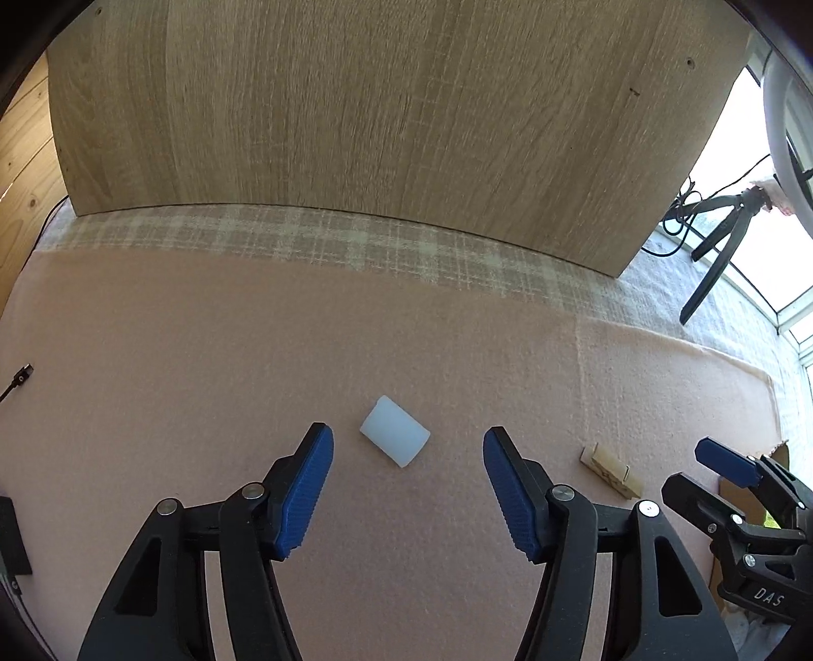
The small white cylinder at x=391, y=427 measures 2.8 cm across.
Measured from the camera, the wooden board at x=552, y=127 is 13.0 cm away.
